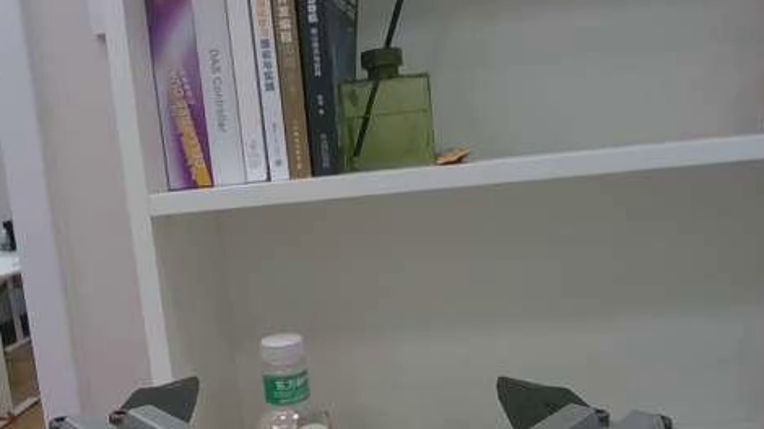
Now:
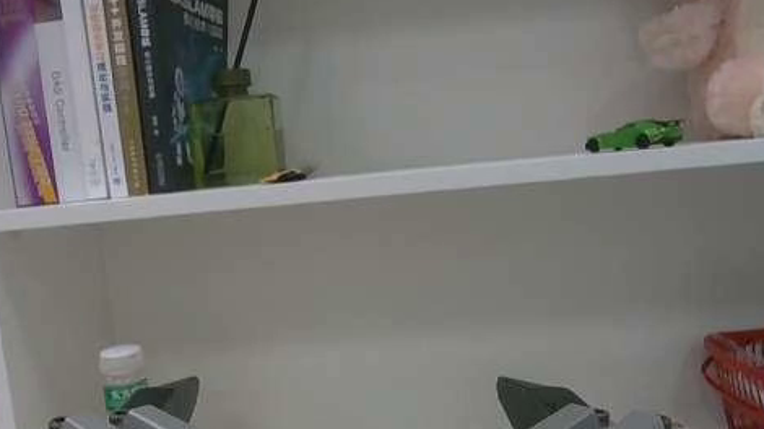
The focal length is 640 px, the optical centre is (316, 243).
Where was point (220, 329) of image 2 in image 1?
[341, 319]
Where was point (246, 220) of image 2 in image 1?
[372, 207]
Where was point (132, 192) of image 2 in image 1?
[293, 174]
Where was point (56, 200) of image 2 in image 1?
[210, 183]
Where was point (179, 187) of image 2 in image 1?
[341, 170]
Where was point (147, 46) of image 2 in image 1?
[314, 22]
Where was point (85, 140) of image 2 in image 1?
[244, 121]
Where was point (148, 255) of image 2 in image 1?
[268, 244]
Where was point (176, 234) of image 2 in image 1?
[298, 222]
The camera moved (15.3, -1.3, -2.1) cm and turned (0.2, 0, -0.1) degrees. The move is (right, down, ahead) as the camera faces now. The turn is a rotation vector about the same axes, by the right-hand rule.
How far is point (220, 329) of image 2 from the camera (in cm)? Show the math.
In image 1: (341, 319)
Lens distortion: small
Without the rotation = (341, 319) rotated by (-0.2, 0, 0.1) degrees = (341, 321)
Shift in x = 341 - 220 = 121 px
Pixels from centre = 341 - 316 = 25 px
Depth = (focal length × move right - pixels from centre × move ahead) / shift = (640 × 15.3 - 25 × (-2.1)) / 121 = (9792 - (-52.5)) / 121 = 9844.5 / 121 = 81.4 cm
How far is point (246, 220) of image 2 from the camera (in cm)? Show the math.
In image 1: (372, 207)
Lens distortion: small
Without the rotation = (372, 207) rotated by (-0.2, 0, 0.1) degrees = (372, 209)
Shift in x = 372 - 246 = 126 px
Pixels from centre = 372 - 316 = 56 px
Depth = (focal length × move right - pixels from centre × move ahead) / shift = (640 × 15.3 - 56 × (-2.1)) / 126 = (9792 - (-117.6)) / 126 = 9909.6 / 126 = 78.6 cm
